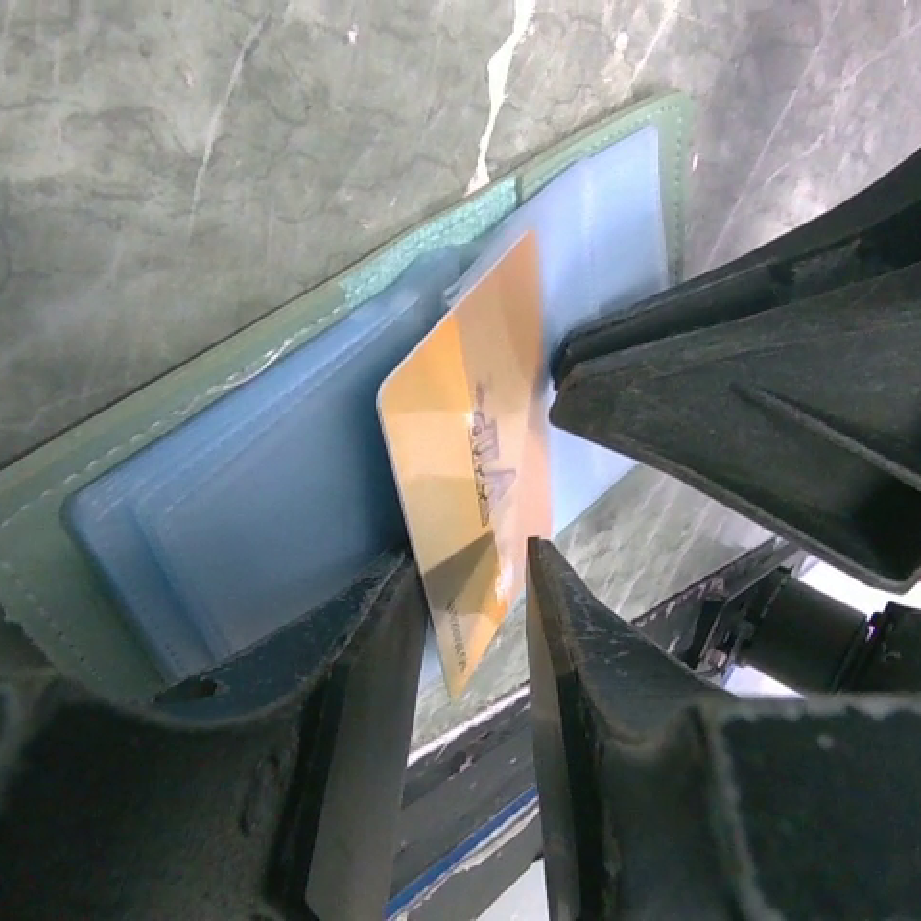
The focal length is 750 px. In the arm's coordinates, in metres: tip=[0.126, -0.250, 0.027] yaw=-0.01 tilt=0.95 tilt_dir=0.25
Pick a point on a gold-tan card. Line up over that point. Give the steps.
Gold-tan card: at (463, 421)
Where the gripper would land: (474, 542)
Offset right in the picture ≈ 0.000 m
Offset up in the picture ≈ 0.029 m
Picture right, in the arm's axes = (cos(yaw), sin(yaw)) = (cos(-0.01), sin(-0.01)) = (1.000, -0.010)
Picture up, in the arm's axes = (-sin(yaw), cos(yaw)) = (0.010, 1.000)
Move = offset right * picture right + offset up * picture up = 0.000 * (1.000, -0.010) + 0.029 * (0.010, 1.000) = (0.000, 0.029) m
Target = tip + move = (0.126, -0.250) + (0.000, 0.029) = (0.126, -0.221) m
Distance to move = sqrt(0.000^2 + 0.029^2) = 0.029 m
Lined up to begin with (within 0.02 m)? 0.029 >= 0.02, so no
